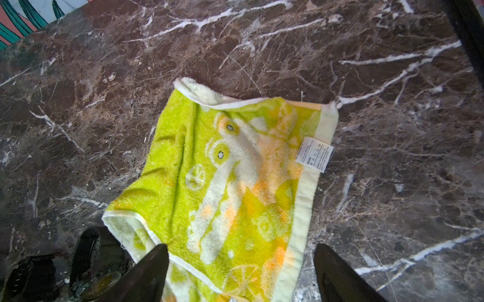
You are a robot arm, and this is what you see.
forward gap from fingertips along the gripper's axis to the towel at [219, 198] (millimetres): 100
end effector to the white care tag axial (millimetres): 118
the towel left-right relation to gripper: left
